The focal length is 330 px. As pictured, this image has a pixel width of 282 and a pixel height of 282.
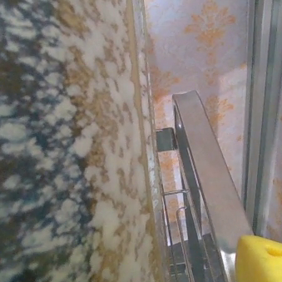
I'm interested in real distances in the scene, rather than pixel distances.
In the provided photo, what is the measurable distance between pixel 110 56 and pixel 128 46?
0.43 inches

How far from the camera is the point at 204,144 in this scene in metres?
0.212

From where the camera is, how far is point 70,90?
0.055 m

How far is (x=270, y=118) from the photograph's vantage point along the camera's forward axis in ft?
1.379

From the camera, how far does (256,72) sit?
1.244 feet

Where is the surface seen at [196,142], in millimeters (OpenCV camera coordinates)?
(37, 1, 215)

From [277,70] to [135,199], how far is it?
355mm

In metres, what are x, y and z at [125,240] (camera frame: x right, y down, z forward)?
(-0.003, 0.020, 0.067)

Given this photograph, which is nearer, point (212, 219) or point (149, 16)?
point (212, 219)

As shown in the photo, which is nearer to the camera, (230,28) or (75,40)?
(75,40)

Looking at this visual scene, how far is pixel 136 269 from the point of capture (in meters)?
0.071

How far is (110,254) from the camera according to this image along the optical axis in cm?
6.2

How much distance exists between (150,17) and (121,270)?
31.7 cm

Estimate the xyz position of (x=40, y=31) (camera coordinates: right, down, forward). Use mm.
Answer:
(-16, -17, 51)

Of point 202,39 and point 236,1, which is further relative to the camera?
point 202,39

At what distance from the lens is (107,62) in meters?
0.067

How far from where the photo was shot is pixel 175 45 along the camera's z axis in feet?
1.203

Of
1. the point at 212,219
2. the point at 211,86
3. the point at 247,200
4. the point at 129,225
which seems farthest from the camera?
the point at 247,200

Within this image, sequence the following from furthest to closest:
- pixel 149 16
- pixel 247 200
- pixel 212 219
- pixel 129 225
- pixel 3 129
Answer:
pixel 247 200, pixel 149 16, pixel 212 219, pixel 129 225, pixel 3 129

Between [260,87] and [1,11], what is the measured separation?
38.4cm

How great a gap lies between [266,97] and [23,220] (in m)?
0.400

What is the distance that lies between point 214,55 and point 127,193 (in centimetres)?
34.7

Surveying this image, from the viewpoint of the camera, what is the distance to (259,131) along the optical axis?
1.430 ft
